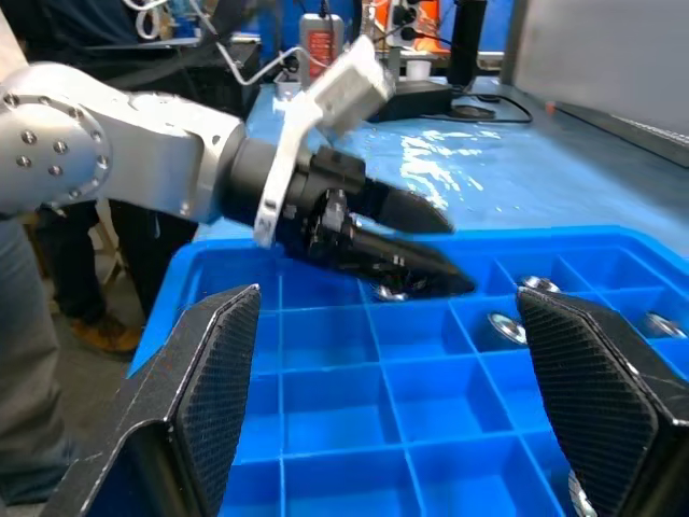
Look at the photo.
The point at (573, 112) further away than the point at (295, 233)? Return a boolean.
Answer:
True
The point at (264, 368) further away than the point at (600, 310)? Return a boolean.
Answer:
True
The point at (20, 69) further away than the point at (30, 306)? Return a boolean.
Answer:
False
How far is the point at (434, 268) from where the picture was taken? Round it.
Answer:
21 cm
